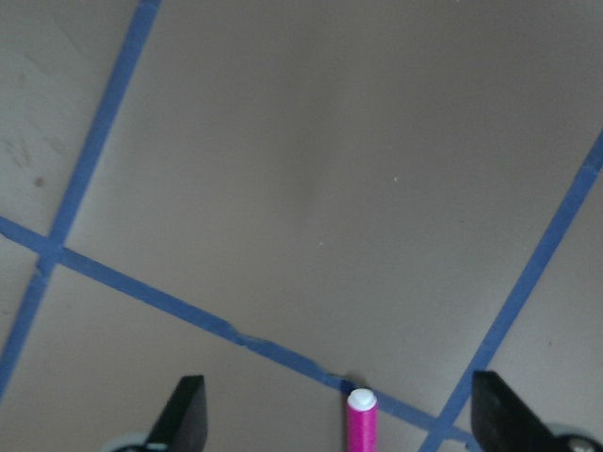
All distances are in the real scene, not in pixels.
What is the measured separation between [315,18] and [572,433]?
10.54 inches

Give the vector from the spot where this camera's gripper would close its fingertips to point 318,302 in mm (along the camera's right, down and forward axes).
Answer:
(-3, -16, 78)

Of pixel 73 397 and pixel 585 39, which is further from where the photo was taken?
pixel 73 397

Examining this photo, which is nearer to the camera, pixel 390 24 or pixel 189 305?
pixel 390 24

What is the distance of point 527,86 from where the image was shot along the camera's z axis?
215 mm

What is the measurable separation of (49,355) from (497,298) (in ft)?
0.820

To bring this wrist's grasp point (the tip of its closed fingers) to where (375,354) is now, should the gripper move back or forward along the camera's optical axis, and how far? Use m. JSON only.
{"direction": "forward", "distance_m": 0.083}

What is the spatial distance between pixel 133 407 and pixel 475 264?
0.680 feet

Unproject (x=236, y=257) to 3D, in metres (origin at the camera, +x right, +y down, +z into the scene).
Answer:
(-0.036, 0.017, 0.234)

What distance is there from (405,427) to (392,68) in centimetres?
19.7

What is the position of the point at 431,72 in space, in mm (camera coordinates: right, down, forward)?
(63, -75, 215)

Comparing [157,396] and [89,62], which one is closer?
[89,62]

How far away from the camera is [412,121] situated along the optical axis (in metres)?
0.220

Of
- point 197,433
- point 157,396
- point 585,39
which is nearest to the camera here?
point 197,433

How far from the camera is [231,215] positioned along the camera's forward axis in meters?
0.230

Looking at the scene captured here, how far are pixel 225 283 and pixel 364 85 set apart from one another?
126 millimetres

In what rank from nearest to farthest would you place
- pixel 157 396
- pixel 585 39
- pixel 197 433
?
pixel 197 433
pixel 585 39
pixel 157 396

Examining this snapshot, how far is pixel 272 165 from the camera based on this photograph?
0.225 m

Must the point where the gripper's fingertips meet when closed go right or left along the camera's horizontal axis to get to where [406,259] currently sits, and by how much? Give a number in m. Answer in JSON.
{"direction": "right", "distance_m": 0.043}

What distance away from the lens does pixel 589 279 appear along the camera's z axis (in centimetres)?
23.3

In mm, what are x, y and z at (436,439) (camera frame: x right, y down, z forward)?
(77, 123, 252)

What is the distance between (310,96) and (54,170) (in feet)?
0.452

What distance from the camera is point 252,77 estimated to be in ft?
0.712

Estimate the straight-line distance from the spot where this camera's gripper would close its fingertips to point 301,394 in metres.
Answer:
0.096

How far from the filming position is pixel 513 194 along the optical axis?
22.5 centimetres

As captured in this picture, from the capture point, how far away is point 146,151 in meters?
0.224

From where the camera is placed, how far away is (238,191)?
0.227 metres
